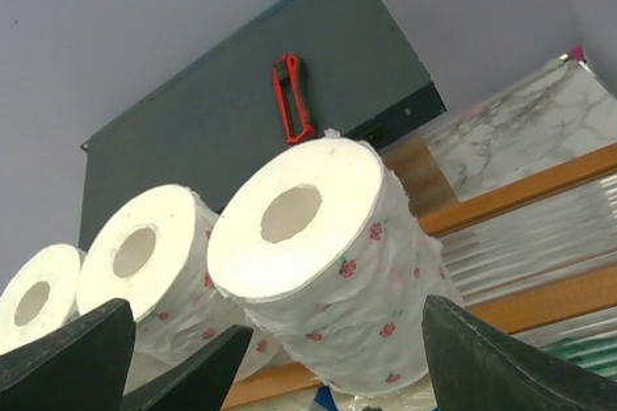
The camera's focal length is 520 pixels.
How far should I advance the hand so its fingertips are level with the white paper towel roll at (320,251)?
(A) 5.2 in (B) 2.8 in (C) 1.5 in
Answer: (B)
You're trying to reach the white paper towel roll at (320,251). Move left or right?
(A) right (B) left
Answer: (A)
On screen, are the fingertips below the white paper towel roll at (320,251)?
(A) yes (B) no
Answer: (A)
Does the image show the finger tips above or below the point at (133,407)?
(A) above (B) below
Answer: (A)
